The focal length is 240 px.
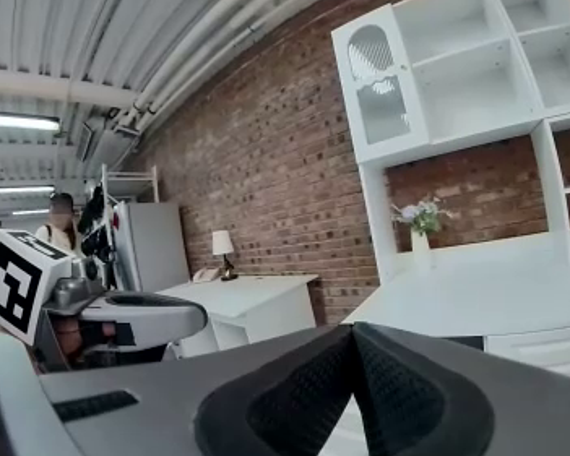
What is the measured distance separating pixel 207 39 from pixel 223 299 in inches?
78.22

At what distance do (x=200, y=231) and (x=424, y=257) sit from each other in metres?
2.068

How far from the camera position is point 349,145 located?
1291mm

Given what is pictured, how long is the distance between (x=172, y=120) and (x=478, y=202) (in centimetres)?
306.0

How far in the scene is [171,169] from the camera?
9.166ft

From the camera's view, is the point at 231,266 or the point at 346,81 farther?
the point at 231,266

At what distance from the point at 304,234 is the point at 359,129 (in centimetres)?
82.8

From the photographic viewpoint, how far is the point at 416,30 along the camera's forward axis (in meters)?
0.850

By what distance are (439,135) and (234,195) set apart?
157.0cm

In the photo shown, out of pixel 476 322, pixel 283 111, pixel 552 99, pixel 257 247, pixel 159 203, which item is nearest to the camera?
pixel 476 322

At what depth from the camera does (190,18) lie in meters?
1.781

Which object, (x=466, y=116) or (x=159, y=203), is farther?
(x=159, y=203)

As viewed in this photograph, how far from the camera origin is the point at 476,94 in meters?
0.751

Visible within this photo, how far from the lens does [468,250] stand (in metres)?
0.876

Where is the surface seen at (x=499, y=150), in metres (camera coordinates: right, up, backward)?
(0.931, 0.341, -0.778)

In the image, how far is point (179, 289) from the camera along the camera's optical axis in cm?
194.2

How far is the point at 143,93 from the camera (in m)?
2.207

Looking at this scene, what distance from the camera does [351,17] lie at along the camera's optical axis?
45.93 inches

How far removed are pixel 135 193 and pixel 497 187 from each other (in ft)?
13.492

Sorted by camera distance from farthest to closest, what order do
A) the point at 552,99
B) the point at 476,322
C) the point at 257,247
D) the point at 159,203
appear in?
the point at 159,203 > the point at 257,247 > the point at 552,99 > the point at 476,322

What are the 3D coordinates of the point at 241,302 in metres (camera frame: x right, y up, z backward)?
(-0.231, -0.380, -1.278)

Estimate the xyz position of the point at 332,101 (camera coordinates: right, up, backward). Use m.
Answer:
(0.253, 0.756, -1.330)

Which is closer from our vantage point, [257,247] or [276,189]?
[276,189]
